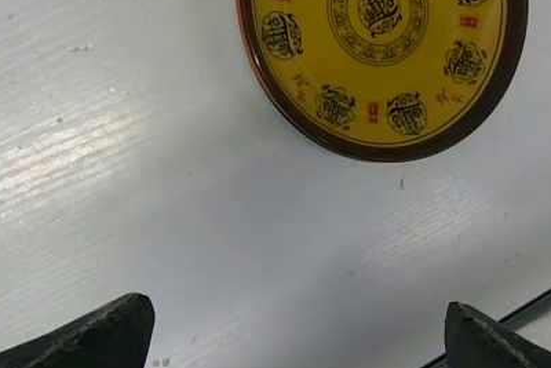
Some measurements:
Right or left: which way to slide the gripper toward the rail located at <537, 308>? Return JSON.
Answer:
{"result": "right"}
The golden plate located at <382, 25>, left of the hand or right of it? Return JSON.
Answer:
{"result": "right"}
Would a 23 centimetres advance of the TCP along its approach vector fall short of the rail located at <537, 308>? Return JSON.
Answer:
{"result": false}
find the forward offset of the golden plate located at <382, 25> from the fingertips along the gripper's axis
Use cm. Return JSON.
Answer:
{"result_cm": 17.7}
